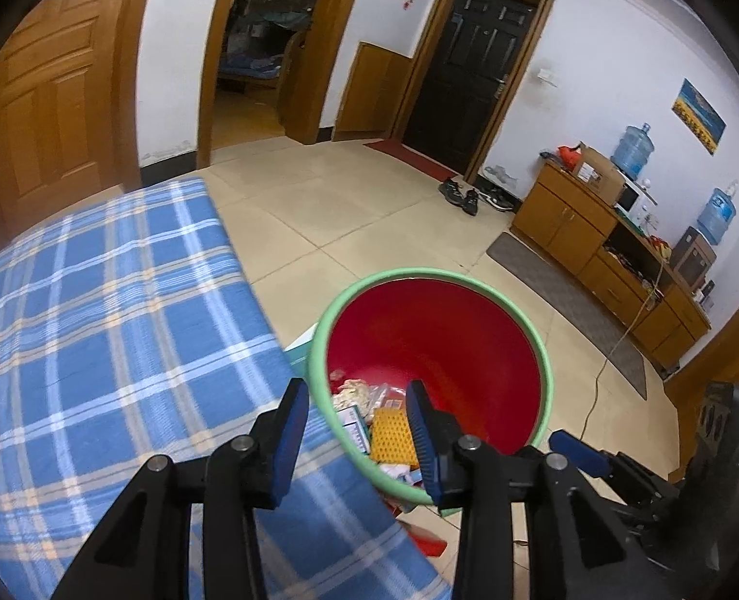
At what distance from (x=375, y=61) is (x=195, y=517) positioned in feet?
8.532

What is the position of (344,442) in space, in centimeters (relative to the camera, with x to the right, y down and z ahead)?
(-1.7, 10.0, 19.2)

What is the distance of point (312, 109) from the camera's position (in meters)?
1.779

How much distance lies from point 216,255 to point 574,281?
2129 millimetres

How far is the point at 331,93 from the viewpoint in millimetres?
1790

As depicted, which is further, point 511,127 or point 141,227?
point 511,127

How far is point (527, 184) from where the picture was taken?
80.18 inches

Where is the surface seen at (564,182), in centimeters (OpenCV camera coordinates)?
(119.0, -73.0, 143.1)

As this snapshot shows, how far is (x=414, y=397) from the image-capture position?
0.106 m

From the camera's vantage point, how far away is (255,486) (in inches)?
2.42

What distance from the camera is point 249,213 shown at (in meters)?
1.218

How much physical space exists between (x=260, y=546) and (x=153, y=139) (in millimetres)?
1671

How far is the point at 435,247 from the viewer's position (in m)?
1.422

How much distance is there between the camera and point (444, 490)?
2.50 inches

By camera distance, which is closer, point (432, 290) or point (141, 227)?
point (141, 227)

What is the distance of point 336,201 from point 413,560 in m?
1.515

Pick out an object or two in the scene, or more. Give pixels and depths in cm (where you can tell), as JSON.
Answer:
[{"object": "wooden cabinet", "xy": [607, 262], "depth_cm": 140.7}, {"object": "cable", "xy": [596, 379]}, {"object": "blue plaid cloth", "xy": [123, 329], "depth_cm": 16.2}, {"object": "yellow foam net", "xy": [391, 436]}]

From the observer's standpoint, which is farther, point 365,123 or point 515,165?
point 365,123
